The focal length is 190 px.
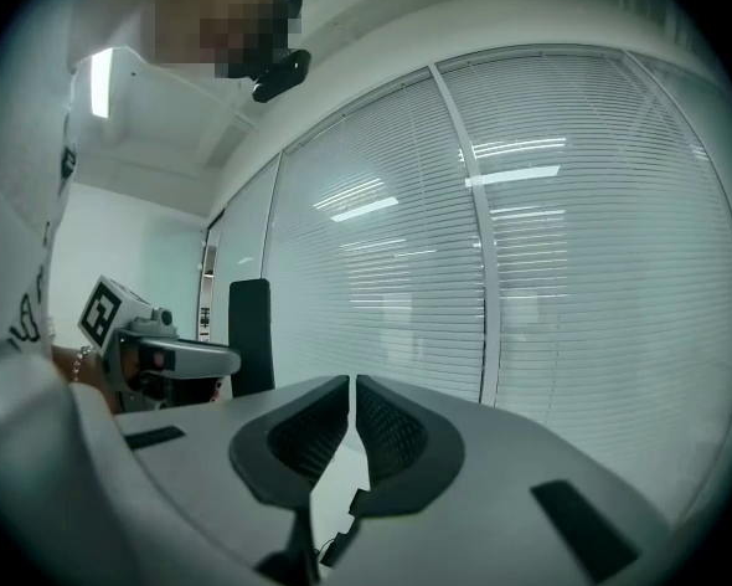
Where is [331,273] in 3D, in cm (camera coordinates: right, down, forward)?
(-13.5, -7.6, 72.9)

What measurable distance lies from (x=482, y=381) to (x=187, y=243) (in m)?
3.293

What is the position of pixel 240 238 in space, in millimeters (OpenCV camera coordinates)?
(-991, -422, 1270)

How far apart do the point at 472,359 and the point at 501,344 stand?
86 mm

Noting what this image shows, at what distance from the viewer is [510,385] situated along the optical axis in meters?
0.386

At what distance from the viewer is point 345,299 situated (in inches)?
26.93

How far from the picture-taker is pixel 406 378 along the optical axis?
54.2 centimetres

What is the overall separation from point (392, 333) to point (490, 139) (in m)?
0.707

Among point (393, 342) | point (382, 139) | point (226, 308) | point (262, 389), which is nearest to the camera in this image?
point (262, 389)

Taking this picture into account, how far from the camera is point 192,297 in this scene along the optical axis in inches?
79.16

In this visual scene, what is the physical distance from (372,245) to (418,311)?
276mm

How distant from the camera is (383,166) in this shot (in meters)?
0.646

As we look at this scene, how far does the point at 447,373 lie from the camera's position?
1.578ft

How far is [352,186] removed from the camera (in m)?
0.717

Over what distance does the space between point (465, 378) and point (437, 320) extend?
6.93 inches

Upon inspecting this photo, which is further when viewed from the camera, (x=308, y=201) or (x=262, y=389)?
(x=308, y=201)

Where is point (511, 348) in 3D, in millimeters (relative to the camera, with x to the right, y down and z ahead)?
(365, 140, 397)

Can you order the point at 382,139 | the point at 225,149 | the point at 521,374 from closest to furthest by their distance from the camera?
the point at 521,374 < the point at 382,139 < the point at 225,149

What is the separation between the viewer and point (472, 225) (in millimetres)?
474

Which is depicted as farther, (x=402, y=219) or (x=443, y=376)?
(x=402, y=219)

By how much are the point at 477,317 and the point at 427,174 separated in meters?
0.479

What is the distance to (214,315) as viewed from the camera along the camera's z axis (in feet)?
4.826

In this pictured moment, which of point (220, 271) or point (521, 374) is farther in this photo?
point (220, 271)
